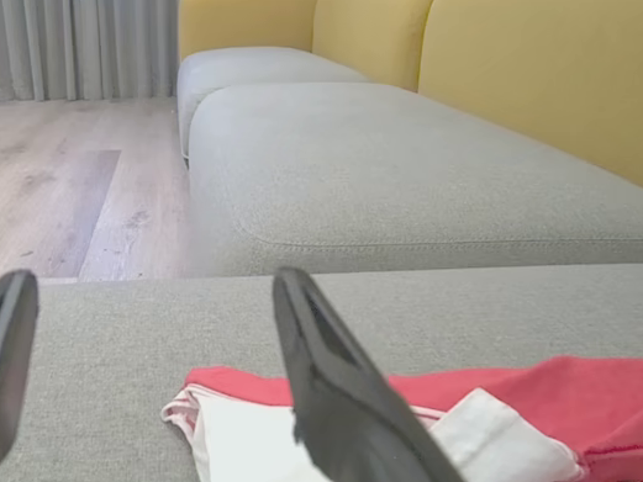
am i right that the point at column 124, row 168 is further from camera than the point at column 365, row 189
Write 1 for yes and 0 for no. 1
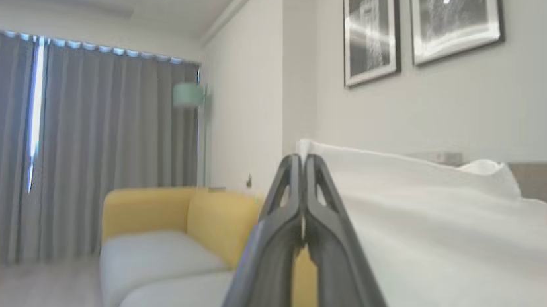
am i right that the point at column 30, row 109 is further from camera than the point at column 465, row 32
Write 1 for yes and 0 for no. 1
